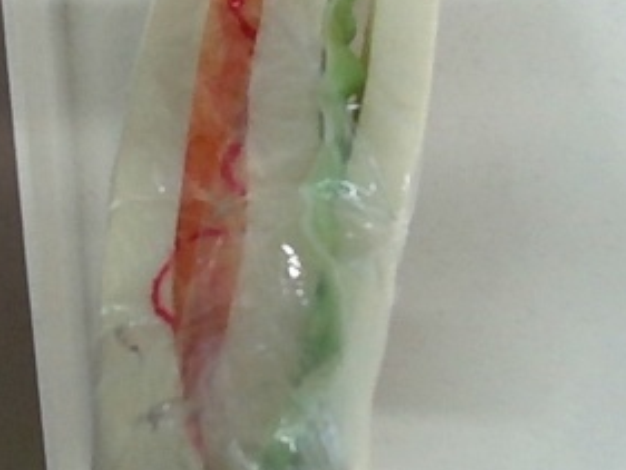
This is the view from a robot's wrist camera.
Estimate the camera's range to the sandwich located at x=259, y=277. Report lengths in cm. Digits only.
12.1
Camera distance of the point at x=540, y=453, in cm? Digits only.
23.6
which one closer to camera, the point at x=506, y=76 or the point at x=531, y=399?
point at x=506, y=76
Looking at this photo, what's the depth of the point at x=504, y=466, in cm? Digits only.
23.9
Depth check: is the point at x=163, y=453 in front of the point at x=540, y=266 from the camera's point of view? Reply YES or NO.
YES
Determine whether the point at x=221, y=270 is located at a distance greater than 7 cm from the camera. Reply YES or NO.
YES
